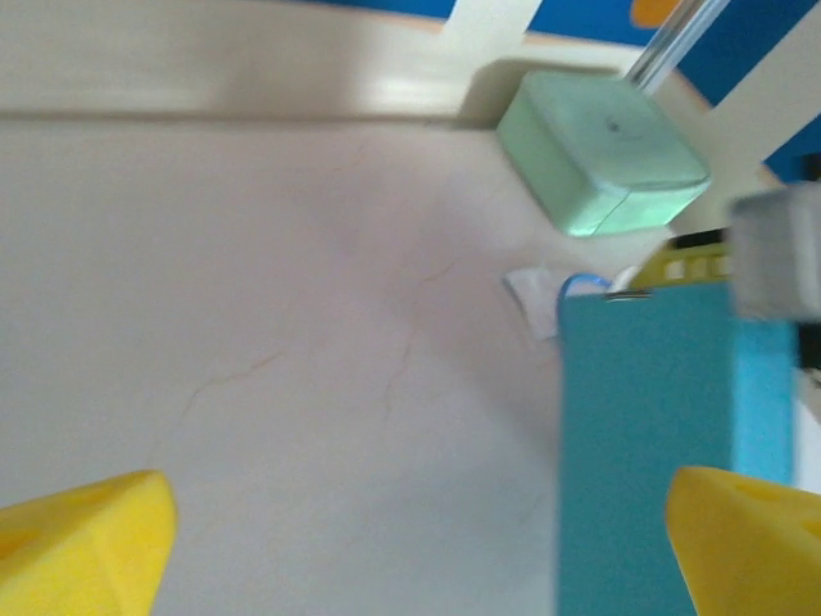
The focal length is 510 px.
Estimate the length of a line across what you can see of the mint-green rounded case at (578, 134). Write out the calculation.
Physical size ≈ 29.6 cm
Edges: (526, 75), (660, 227)
Size in pixels = sqrt((660 - 526)^2 + (227 - 75)^2) = 203 px
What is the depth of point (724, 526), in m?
0.077
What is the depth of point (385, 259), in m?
0.537
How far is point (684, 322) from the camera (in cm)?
21.1
